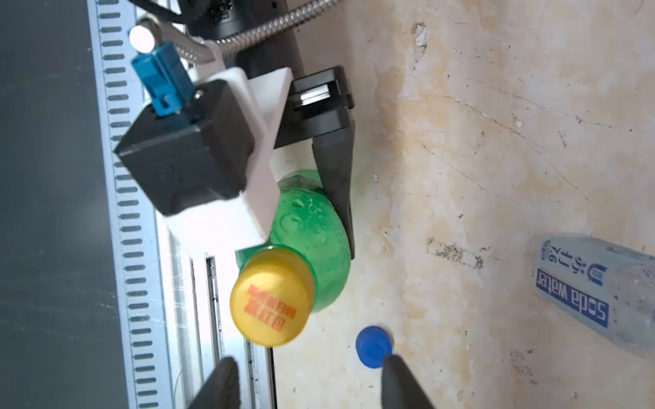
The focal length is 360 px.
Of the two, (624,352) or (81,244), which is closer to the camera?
(81,244)

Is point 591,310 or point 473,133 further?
point 473,133

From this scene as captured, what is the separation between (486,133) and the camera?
34.1cm

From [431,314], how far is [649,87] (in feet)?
0.94

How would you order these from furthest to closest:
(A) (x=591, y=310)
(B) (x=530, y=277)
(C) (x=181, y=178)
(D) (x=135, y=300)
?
(B) (x=530, y=277)
(D) (x=135, y=300)
(A) (x=591, y=310)
(C) (x=181, y=178)

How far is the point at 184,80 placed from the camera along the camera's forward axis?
10.7 centimetres

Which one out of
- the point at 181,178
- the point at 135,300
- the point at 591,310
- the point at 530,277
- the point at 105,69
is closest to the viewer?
the point at 181,178

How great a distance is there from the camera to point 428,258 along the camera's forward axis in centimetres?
35.0

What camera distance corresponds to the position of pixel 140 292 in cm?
33.0

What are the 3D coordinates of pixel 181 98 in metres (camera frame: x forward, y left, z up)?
(0.105, 0.044, 0.030)

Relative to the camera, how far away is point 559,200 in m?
0.36

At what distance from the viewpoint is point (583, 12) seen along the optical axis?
33.7 cm

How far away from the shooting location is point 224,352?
0.35 meters

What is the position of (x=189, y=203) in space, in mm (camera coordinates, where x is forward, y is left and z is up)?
(109, 43, 0)

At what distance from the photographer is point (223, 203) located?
0.11 metres

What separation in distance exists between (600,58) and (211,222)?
15.53 inches

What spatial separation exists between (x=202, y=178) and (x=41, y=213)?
30.4 centimetres

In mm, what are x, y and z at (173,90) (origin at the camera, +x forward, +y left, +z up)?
(102, 46, 31)

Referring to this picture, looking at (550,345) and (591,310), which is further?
(550,345)

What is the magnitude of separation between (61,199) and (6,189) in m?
0.05

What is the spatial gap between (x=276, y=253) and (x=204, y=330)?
24.2 cm

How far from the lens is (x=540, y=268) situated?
13.06 inches

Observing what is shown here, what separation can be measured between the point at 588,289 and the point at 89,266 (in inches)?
16.07
